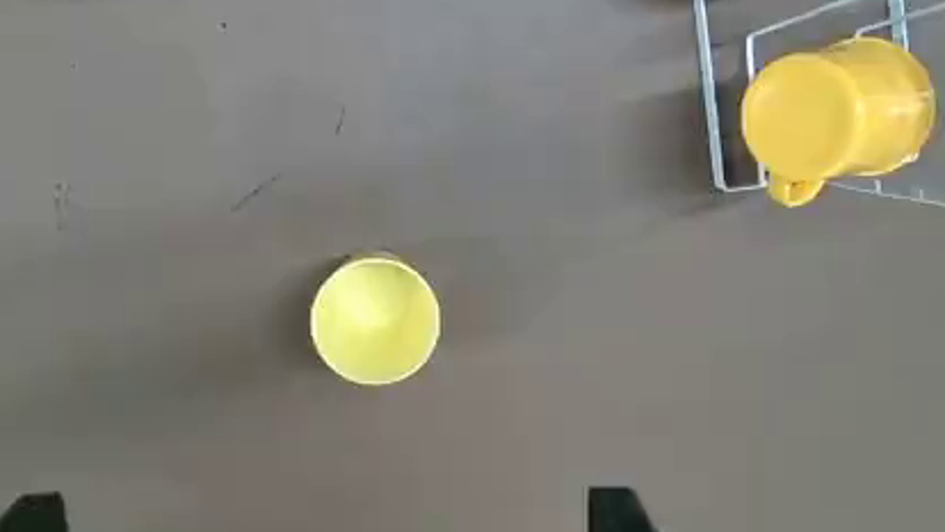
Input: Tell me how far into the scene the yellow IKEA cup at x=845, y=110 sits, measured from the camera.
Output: 43 cm
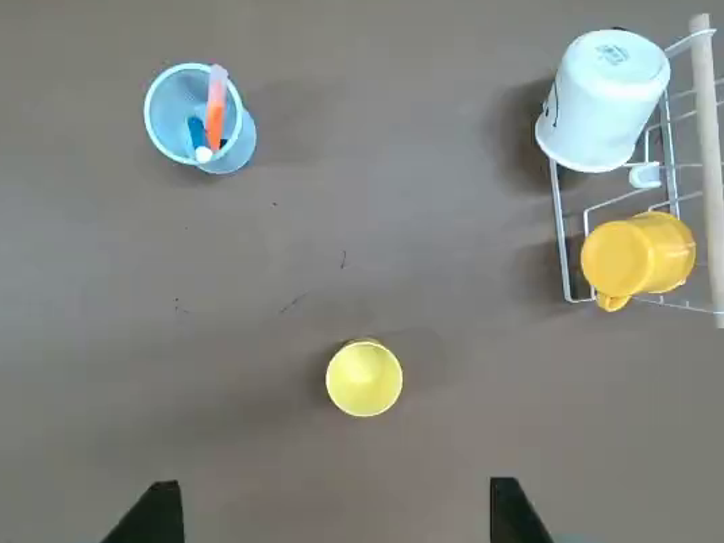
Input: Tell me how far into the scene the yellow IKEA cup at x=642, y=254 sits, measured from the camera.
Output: 43 cm
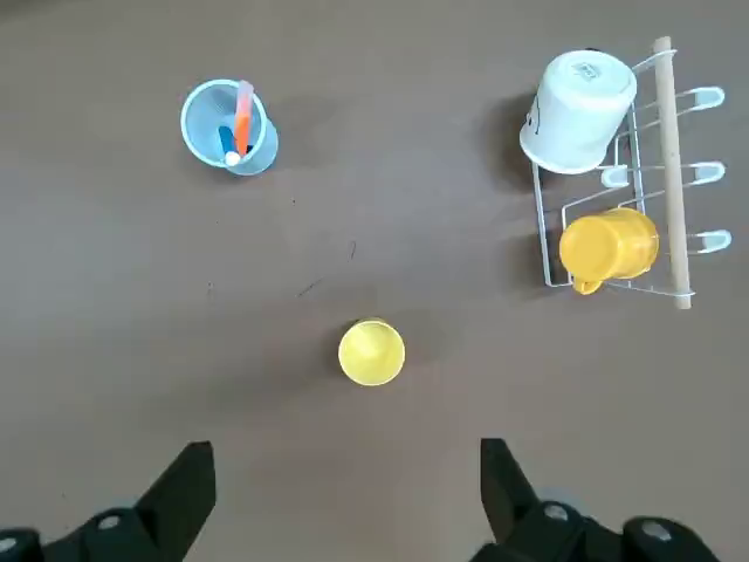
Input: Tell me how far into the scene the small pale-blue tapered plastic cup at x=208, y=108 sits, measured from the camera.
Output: 50 cm
